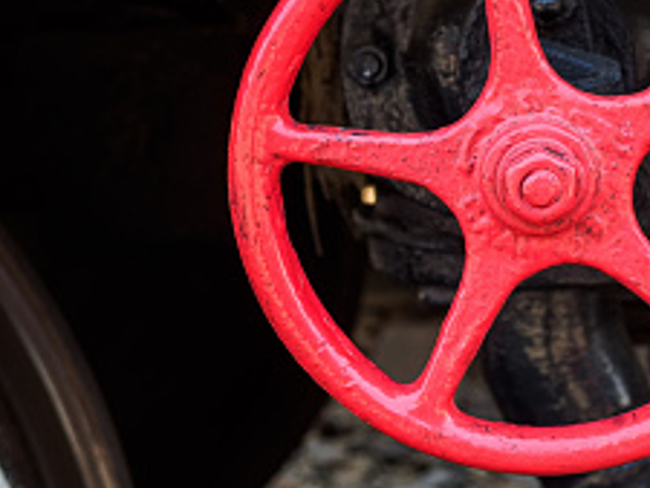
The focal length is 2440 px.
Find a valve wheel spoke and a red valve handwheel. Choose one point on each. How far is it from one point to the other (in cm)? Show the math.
Valve wheel spoke: at (368, 151), depth ~ 100.3 cm
Red valve handwheel: at (541, 171), depth ~ 96.9 cm
Offset across the image ~ 7.1 cm
Depth offset = 100.3 - 96.9 = 3.4 cm
Total distance = sqrt(offset across the image**2 + depth offset**2) = sqrt(7.1**2 + 3.4**2) = 7.9 cm
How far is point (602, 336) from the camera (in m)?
1.170
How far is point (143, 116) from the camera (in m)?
1.454
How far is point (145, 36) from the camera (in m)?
1.439
